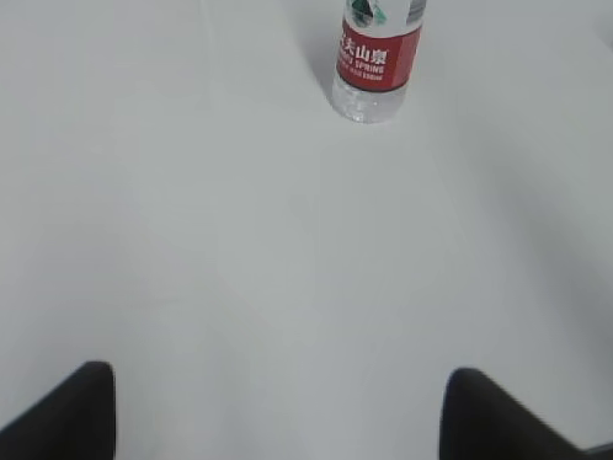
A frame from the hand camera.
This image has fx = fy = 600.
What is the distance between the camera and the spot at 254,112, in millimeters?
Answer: Looking through the camera, the spot at 254,112 is about 522 millimetres away.
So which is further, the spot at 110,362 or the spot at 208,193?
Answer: When the spot at 110,362 and the spot at 208,193 are compared by camera distance, the farther is the spot at 208,193.
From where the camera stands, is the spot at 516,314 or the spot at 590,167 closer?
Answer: Between the spot at 516,314 and the spot at 590,167, the lens is nearest to the spot at 516,314.
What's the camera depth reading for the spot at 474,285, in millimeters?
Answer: Relative to the camera, the spot at 474,285 sits at a depth of 415 millimetres.
